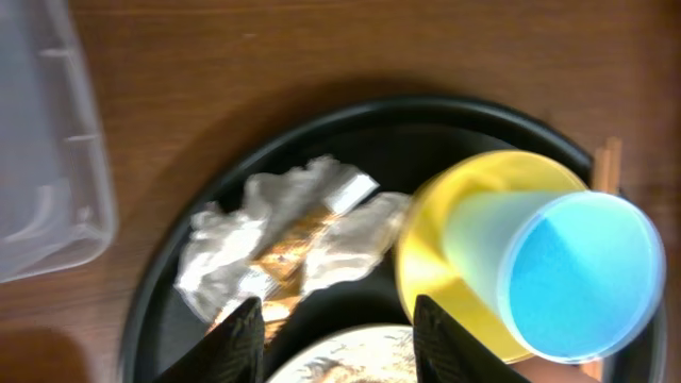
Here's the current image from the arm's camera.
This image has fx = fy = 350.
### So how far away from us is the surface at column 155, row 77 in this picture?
around 20.2 centimetres

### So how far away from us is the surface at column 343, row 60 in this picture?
around 21.5 centimetres

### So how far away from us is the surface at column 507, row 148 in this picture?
around 23.0 centimetres

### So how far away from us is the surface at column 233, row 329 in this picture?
around 7.3 centimetres

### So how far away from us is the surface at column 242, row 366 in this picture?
around 7.6 centimetres

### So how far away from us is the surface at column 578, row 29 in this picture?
around 23.5 centimetres

